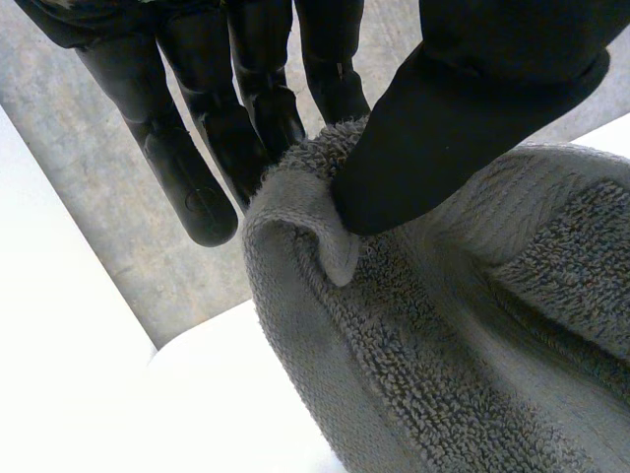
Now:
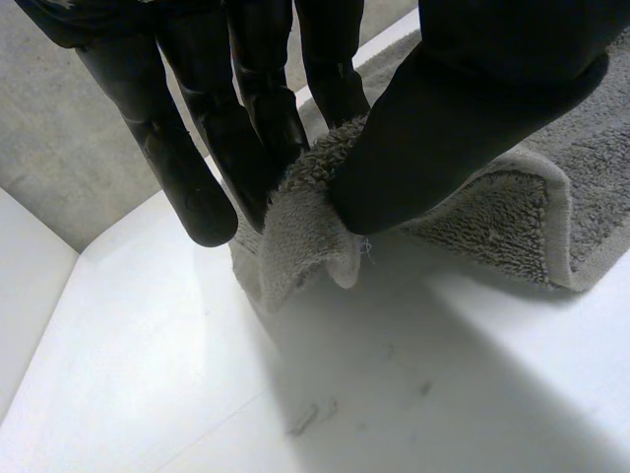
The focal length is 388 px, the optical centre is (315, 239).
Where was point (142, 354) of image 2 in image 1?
out of view
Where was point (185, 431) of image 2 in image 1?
out of view
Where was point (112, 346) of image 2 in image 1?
out of view
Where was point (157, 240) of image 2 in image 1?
[234, 369]
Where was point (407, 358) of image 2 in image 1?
out of view
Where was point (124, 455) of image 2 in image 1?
out of view
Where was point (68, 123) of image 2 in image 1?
[181, 225]
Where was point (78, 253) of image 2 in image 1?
[157, 349]
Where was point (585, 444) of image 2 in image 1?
out of view
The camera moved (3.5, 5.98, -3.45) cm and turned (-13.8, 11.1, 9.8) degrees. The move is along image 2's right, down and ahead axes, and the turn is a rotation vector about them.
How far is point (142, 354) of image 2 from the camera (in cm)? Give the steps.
Same point in image 1: out of view, so can't triangulate
Estimated depth ≈ 28.3 cm
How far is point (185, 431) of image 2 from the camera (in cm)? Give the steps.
Same point in image 1: out of view, so can't triangulate
Estimated depth ≈ 20.0 cm
